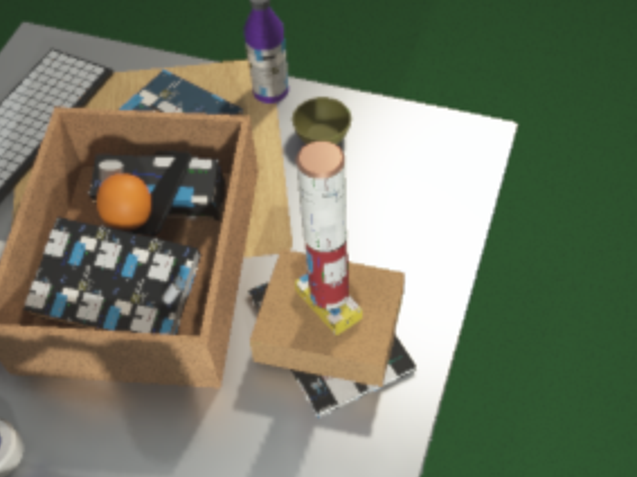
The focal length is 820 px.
Less than 94 inches from the camera: is that where the book at pixel [111, 280] is? Return a boolean.
Answer: True
I need to know: is the can at pixel [323, 194] nearer the camera than the keyboard at pixel [14, 133] is? Return a boolean.
Answer: True
Work out whether pixel [336, 401] or pixel [82, 210] is the more distant one.
Answer: pixel [82, 210]
I want to know how far the box at pixel [313, 340] is from the camera. Use inches.
Answer: 43.0
i need the depth for pixel [379, 282]
Use inches.
Answer: 45.1
Depth of pixel [149, 196] from the viewer? Use inches.
Answer: 47.7
closer one? pixel [259, 61] / pixel [149, 284]
Answer: pixel [149, 284]
